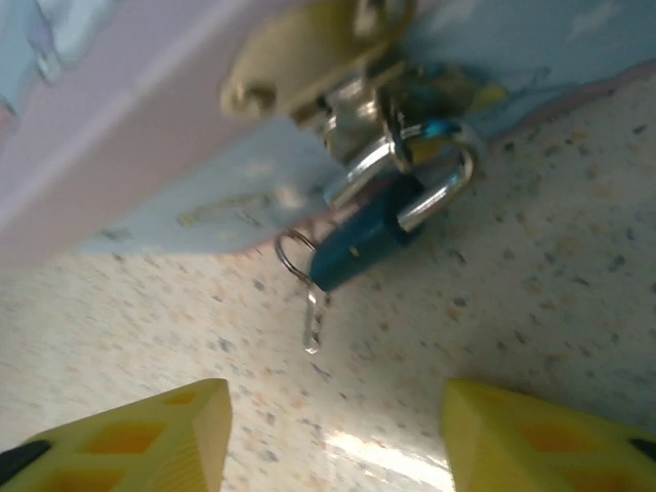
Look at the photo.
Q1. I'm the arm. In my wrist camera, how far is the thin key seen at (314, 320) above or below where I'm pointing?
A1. 0.002 m up.

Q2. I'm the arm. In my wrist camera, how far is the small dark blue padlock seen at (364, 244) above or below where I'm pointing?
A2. 0.037 m up.

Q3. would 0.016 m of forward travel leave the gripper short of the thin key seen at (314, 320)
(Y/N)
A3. Y.

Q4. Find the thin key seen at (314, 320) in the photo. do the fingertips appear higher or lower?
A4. Lower.

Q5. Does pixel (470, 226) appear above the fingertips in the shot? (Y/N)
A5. Y.

